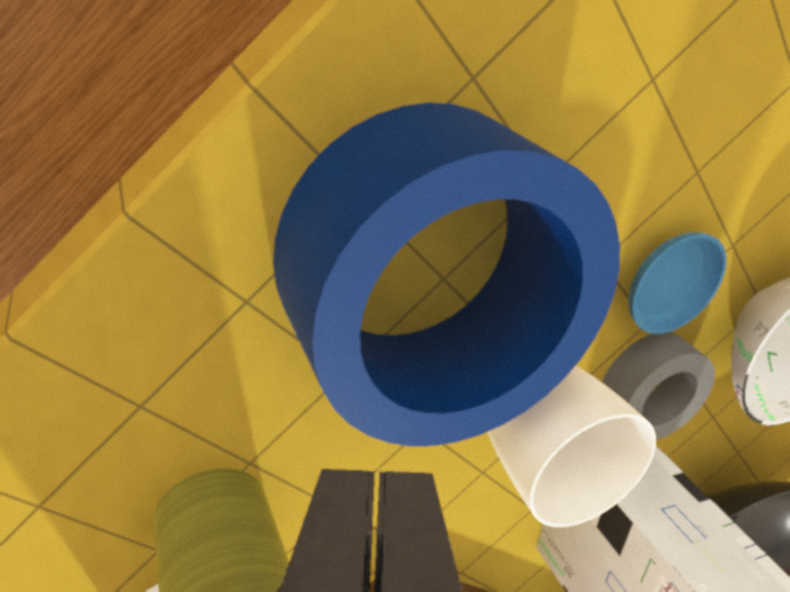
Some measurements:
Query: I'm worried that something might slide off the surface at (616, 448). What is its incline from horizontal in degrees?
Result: 86
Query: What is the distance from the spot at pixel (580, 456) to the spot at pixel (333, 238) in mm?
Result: 176
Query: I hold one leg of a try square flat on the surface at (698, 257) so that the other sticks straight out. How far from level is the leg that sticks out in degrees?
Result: 88
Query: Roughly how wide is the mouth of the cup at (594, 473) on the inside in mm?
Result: 56
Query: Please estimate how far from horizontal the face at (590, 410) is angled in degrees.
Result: 89
